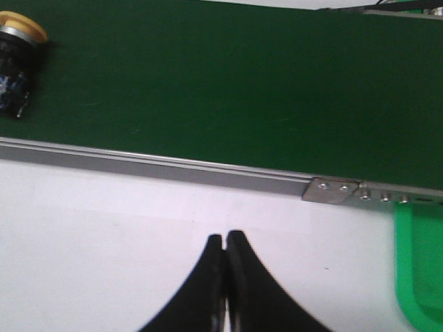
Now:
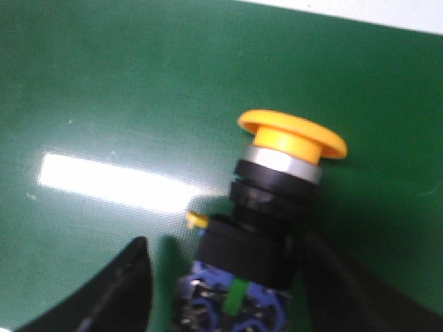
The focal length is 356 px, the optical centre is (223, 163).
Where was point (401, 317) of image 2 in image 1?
on the gripper
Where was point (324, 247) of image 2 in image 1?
on the gripper
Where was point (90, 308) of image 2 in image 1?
on the gripper
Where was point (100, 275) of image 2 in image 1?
on the gripper
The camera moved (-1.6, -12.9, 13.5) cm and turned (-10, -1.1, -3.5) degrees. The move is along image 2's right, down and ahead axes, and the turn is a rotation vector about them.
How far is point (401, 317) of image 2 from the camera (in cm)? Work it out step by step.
Same point in image 1: it moves with the camera, so can't triangulate
Estimated depth ≈ 6.8 cm
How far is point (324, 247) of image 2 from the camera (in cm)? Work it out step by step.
Same point in image 1: it moves with the camera, so can't triangulate
Estimated depth ≈ 9.9 cm
